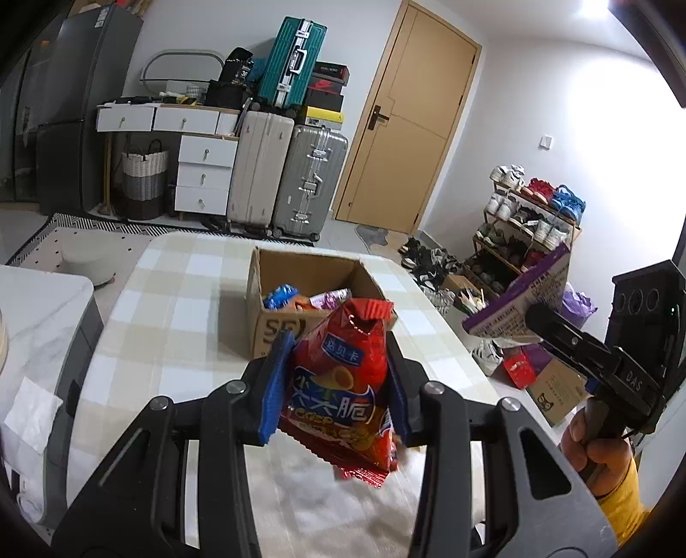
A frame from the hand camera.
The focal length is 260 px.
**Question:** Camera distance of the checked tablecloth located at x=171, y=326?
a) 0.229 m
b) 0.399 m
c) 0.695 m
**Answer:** b

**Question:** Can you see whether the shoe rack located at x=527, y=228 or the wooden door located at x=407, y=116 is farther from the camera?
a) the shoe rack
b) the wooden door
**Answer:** b

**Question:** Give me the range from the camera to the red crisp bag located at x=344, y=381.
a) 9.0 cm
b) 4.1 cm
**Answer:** a

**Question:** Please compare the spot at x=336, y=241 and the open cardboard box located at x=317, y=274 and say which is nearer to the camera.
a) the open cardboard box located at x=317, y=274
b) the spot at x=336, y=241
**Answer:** a

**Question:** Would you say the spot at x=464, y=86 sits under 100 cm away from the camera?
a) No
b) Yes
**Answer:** a

